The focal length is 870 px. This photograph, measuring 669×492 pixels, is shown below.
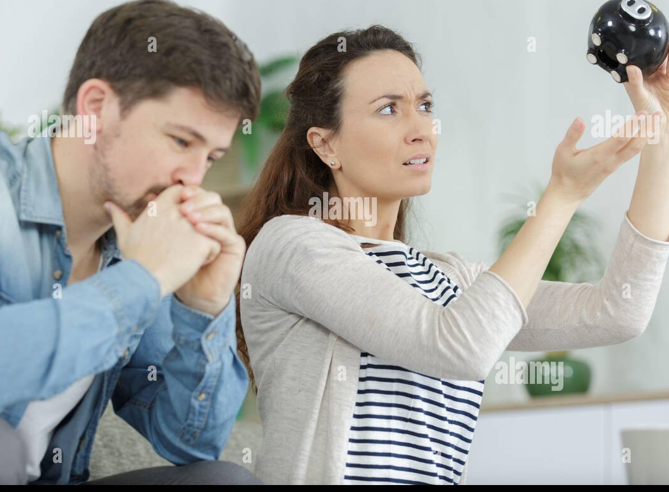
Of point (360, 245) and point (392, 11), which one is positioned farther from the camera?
point (392, 11)

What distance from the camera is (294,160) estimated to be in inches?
61.7

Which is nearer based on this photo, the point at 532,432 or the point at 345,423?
the point at 345,423

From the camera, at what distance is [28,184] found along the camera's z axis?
1.00 meters

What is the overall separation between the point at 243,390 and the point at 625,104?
291 cm

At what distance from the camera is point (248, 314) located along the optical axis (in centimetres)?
139

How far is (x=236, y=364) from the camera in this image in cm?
110

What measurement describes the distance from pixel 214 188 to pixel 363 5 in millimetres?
1197

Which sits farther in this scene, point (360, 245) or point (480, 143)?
point (480, 143)

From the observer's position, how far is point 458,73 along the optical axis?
399cm

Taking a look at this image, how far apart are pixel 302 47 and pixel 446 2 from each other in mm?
812

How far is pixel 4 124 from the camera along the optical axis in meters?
3.70

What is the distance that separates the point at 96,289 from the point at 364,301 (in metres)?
0.44

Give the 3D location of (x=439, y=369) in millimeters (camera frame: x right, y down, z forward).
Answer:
(143, 167, 1180)

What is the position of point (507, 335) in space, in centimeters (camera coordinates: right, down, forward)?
(24, 12, 119)

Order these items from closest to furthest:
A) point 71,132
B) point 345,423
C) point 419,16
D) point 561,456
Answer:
point 71,132 → point 345,423 → point 561,456 → point 419,16

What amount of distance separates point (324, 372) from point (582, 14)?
2953 millimetres

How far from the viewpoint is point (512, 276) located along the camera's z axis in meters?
1.21

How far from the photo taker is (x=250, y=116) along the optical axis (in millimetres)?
1053

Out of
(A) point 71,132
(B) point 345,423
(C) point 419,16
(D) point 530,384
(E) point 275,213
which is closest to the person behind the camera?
(A) point 71,132

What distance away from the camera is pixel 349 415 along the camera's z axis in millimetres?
1238

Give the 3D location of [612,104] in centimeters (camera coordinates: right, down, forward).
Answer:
(116, -59, 361)
